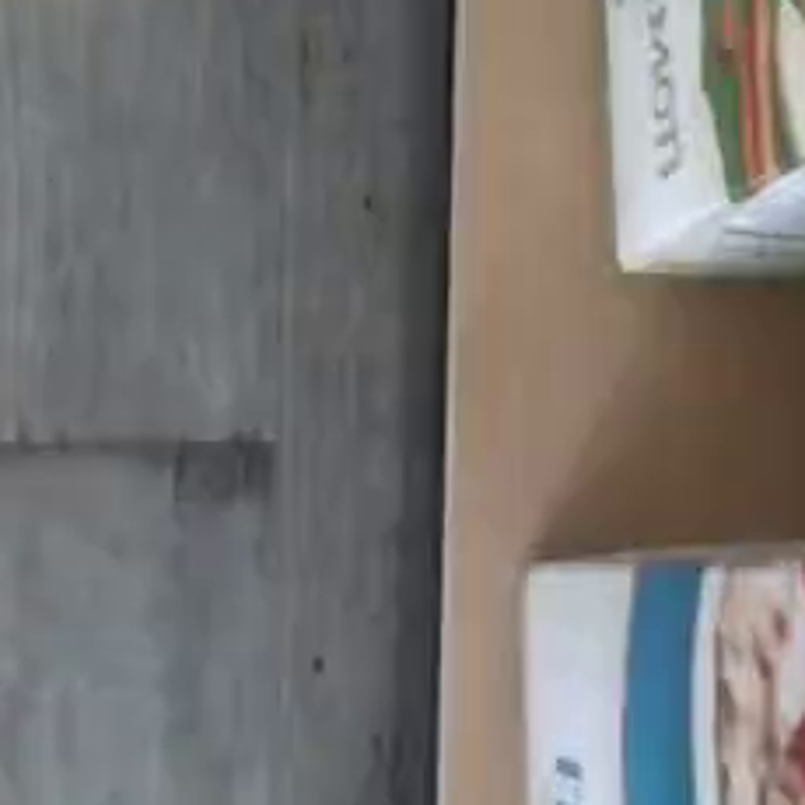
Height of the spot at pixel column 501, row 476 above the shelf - 0.0 centimeters
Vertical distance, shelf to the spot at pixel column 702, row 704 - 11.1 centimeters
